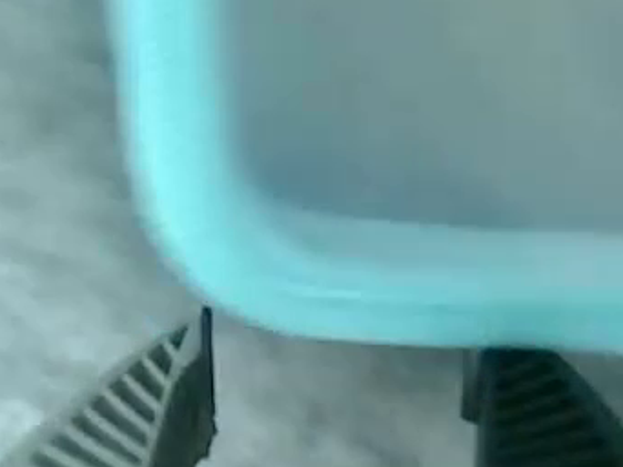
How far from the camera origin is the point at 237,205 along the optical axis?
11.4cm

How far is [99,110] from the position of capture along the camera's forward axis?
0.373 ft

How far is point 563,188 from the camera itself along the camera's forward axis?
0.117 m

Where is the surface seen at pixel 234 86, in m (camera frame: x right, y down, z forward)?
(-0.010, -0.020, 0.110)

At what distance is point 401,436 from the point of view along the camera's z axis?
0.131 meters

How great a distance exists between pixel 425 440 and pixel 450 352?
0.016m

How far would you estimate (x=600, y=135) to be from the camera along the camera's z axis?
0.114 m

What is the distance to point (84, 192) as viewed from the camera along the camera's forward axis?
0.118 metres

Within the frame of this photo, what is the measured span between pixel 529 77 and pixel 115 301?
0.068 meters

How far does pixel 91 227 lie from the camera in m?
0.120

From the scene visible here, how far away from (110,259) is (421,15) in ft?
0.185

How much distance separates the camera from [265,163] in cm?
11.4

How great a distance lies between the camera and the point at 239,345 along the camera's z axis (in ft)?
0.414

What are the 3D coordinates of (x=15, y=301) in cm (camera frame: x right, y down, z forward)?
(-4.5, 1.0, 12.4)

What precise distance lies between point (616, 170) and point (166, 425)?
7.0 centimetres

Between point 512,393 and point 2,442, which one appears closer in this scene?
point 512,393

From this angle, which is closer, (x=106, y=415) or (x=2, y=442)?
(x=106, y=415)

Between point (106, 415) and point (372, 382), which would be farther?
point (372, 382)

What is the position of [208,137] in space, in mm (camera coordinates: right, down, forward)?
(-14, -13, 111)

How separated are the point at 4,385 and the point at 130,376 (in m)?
0.031
